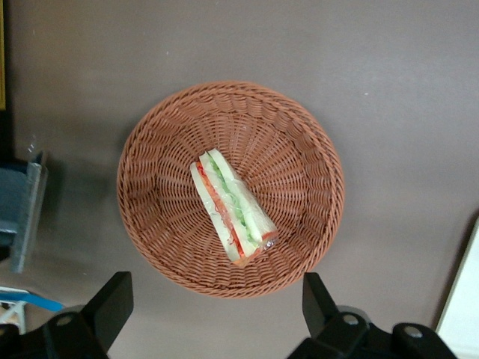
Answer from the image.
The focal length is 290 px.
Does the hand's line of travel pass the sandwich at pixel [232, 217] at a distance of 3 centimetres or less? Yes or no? yes
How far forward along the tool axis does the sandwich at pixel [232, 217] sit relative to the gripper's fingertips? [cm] The gripper's remaining advance to be level with the sandwich at pixel [232, 217] is 16.3 centimetres.
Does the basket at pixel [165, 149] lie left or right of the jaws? To grasp the basket at pixel [165, 149], the jaws have to slide left.
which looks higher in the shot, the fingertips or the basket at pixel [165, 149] In the shot, the basket at pixel [165, 149] appears higher than the fingertips.
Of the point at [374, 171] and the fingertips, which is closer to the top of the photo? The point at [374, 171] is closer to the top edge than the fingertips.
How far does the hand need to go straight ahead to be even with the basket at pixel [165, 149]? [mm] The fingertips would come level with the basket at pixel [165, 149] after a forward move of 255 millimetres.
